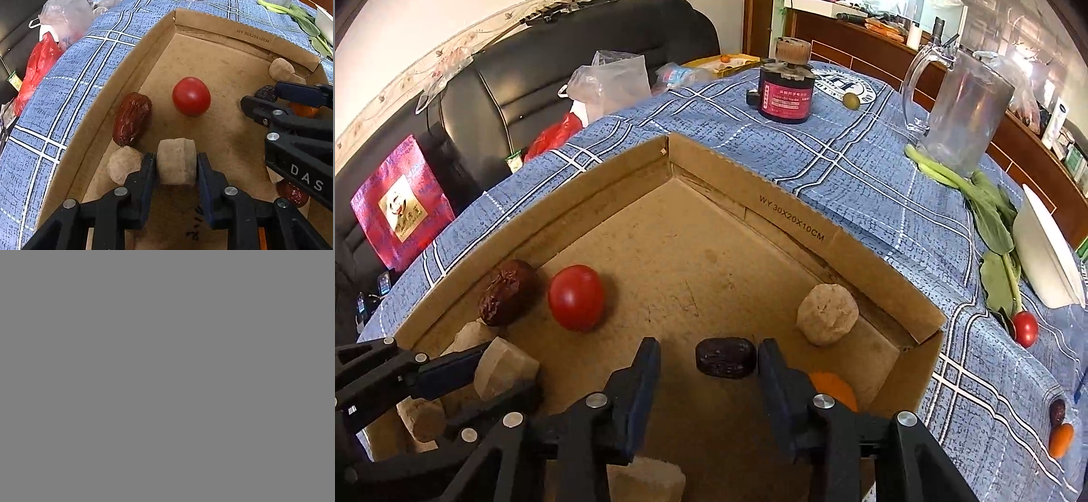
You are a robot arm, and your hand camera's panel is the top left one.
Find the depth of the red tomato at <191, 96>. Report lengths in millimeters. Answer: About 133 millimeters.
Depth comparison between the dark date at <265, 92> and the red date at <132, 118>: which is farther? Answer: I think the dark date.
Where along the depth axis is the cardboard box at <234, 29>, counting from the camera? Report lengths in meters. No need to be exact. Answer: The cardboard box at <234, 29> sits about 0.18 meters away.
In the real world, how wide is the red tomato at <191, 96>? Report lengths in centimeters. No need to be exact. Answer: Somewhere near 3 centimeters.
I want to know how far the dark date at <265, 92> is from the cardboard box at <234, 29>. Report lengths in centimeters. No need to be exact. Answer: Just about 9 centimeters.
